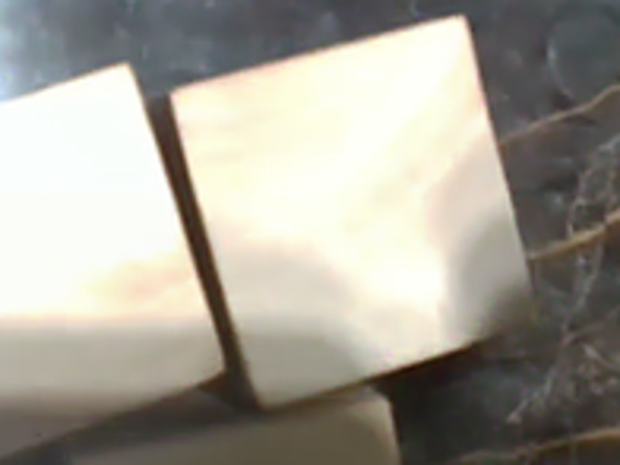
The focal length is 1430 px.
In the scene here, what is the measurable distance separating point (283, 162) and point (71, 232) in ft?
0.11

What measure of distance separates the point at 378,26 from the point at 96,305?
0.09 metres

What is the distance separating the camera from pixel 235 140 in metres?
0.21

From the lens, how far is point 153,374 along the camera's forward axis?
0.673 ft

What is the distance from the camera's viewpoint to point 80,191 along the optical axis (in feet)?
0.66

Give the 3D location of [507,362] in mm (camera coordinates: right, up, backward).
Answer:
(37, -25, -278)

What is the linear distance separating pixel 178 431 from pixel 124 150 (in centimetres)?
4.2

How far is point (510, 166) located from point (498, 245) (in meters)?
0.06

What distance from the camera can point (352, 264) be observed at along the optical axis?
0.21m

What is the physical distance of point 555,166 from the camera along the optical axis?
0.921 feet

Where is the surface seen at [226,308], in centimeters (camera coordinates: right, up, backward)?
(-1.2, -1.1, -21.0)

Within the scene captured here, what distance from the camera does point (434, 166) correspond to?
219 millimetres

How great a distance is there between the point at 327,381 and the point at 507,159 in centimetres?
8.1

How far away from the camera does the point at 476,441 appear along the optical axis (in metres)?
0.28

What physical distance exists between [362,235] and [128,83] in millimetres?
41

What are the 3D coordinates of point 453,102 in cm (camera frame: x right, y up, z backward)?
(2.1, 1.9, -21.9)

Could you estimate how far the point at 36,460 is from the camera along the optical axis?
206 millimetres

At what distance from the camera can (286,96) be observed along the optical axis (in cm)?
21.2
